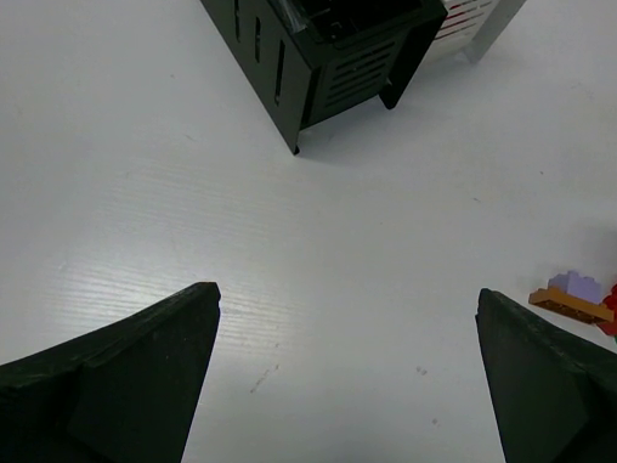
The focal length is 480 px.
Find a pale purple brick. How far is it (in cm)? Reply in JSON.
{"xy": [576, 284], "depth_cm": 40.4}
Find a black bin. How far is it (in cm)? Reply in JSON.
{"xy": [335, 44], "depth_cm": 28.7}
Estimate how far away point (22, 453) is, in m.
0.07
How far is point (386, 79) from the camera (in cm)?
39.7
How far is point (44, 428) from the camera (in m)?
0.07
